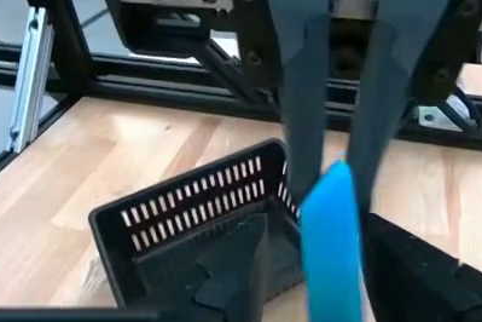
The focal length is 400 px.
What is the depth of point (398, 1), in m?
0.10
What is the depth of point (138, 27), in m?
0.16
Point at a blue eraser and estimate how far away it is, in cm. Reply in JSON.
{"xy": [327, 208], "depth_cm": 8.3}
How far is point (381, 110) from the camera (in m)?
0.10
